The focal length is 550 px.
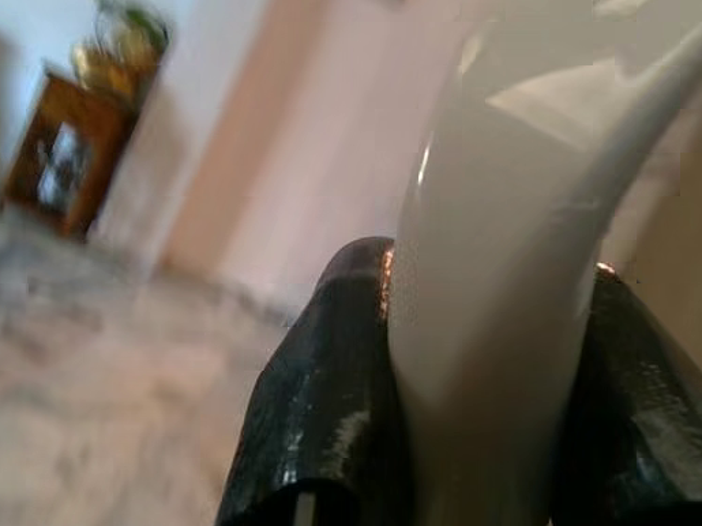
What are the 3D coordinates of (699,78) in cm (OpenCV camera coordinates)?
(4.0, -2.1, 6.1)

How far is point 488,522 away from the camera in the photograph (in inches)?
2.50

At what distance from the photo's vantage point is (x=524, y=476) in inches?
2.40

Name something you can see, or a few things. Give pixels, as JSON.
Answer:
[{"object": "dustpan handle", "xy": [552, 248]}]

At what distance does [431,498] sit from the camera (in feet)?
0.206

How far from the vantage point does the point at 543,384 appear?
56 mm

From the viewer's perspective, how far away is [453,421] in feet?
0.190

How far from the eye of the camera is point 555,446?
0.197 feet

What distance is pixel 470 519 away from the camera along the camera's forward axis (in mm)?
63

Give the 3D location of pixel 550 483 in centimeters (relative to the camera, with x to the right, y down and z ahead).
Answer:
(2.3, 2.5, 6.2)

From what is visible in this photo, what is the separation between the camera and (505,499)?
62 millimetres
